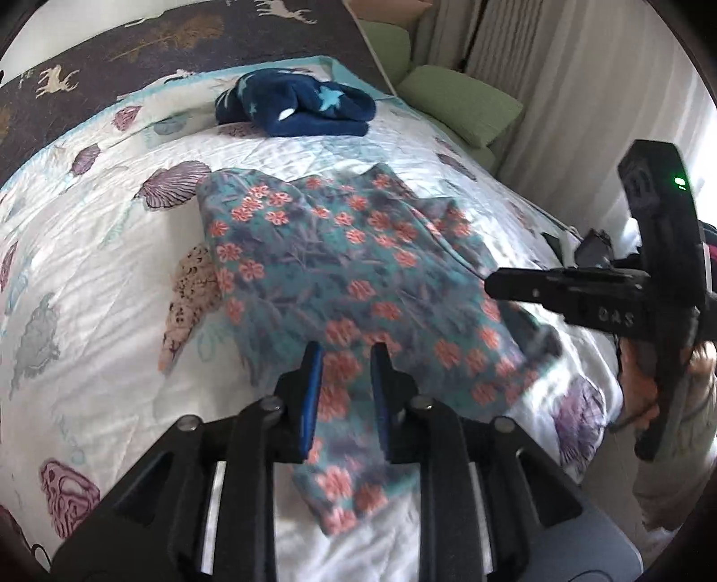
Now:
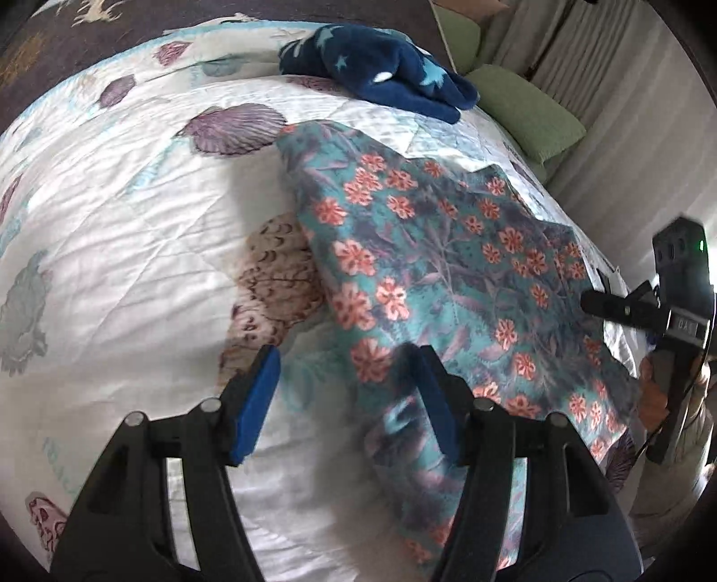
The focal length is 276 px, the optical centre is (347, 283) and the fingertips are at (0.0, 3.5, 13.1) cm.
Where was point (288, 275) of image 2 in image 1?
[203, 279]
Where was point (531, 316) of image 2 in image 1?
[391, 276]
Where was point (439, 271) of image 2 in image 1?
[295, 256]
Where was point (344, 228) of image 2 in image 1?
[225, 237]
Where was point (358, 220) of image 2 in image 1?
[238, 230]
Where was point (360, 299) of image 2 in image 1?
[227, 275]
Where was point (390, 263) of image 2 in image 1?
[253, 253]
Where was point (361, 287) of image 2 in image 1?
[229, 268]
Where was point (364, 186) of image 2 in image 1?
[247, 209]
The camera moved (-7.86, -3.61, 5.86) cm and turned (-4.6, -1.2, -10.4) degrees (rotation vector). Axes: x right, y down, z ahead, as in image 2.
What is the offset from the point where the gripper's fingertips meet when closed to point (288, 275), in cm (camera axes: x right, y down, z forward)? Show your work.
In image 1: (203, 279)
Lens distortion: too large to triangulate
Estimated depth ~ 15.0 cm
Right of the camera = (x - centre x) * depth / focal length = (288 - 347) * 15.0 / 276 = -3.2 cm
Down from the camera = (y - centre y) * depth / focal length = (275 - 283) * 15.0 / 276 = -0.4 cm
Offset = (right, down, depth) - fingertips = (-3.2, -0.4, 15.0) - (0.0, 3.5, 13.1) = (-3.2, -3.9, 1.9) cm
Would closing now pinch that exact spot? no
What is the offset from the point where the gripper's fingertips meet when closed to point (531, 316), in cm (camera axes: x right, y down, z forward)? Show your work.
In image 1: (391, 276)
Lens distortion: too large to triangulate
Estimated depth ~ 14.7 cm
Right of the camera ~ 11.8 cm
Down from the camera ~ 2.1 cm
Offset = (right, down, depth) - fingertips = (11.8, 2.1, 14.7) - (0.0, 3.5, 13.1) = (11.8, -1.4, 1.6) cm
Would closing now pinch that exact spot? no
